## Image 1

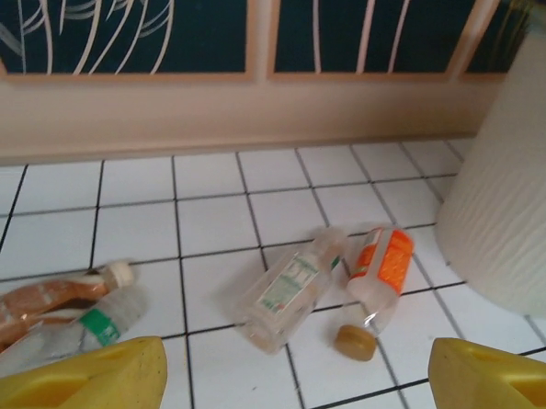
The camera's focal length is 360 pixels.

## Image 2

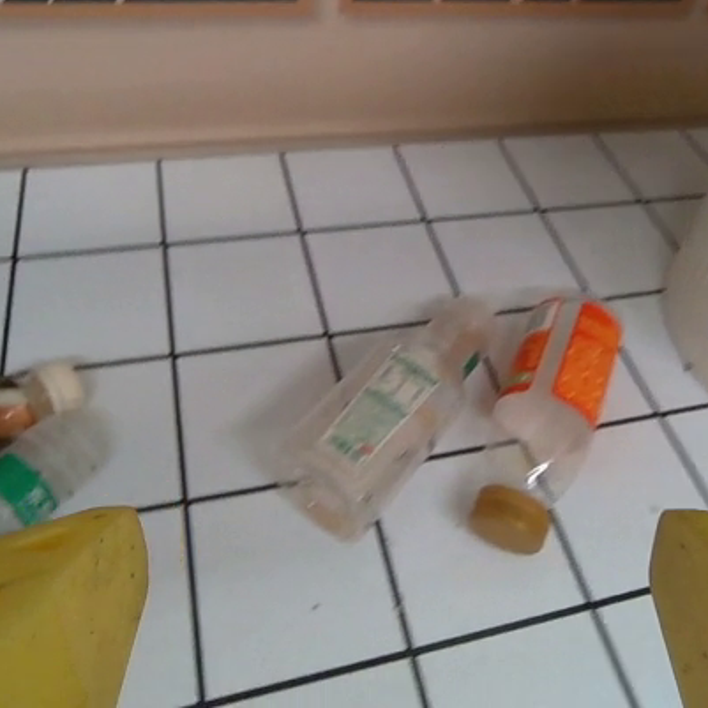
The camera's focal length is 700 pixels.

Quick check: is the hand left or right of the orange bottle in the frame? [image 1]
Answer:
Left.
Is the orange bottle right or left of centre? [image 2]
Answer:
Right.
